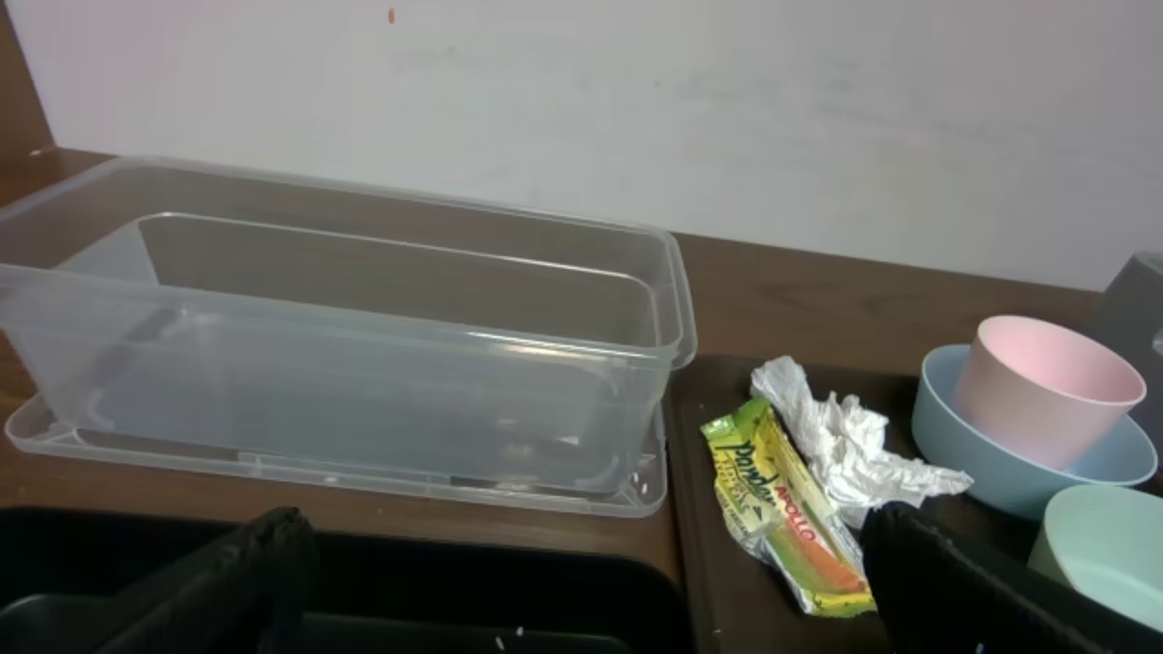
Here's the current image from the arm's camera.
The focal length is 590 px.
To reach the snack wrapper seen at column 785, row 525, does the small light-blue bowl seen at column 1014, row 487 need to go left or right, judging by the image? Left.
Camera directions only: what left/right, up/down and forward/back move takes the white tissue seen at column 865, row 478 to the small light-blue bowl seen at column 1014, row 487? 7.8 centimetres to the right / 0.4 centimetres down / 0.4 centimetres back.
